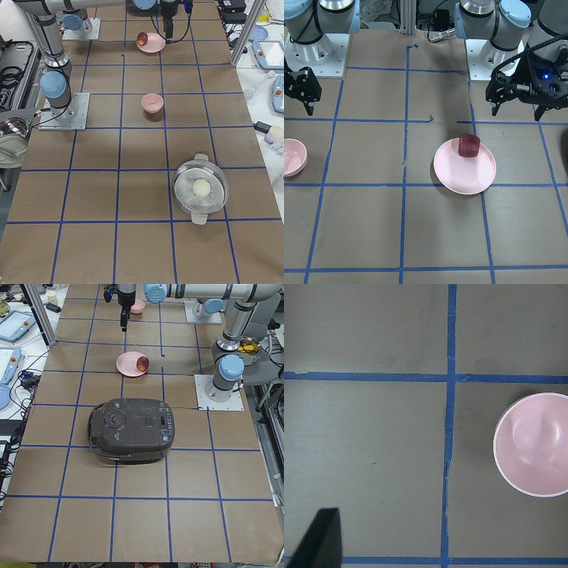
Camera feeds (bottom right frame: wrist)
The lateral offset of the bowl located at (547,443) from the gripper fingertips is 13 centimetres to the right.
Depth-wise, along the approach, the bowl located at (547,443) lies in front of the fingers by 33 centimetres.
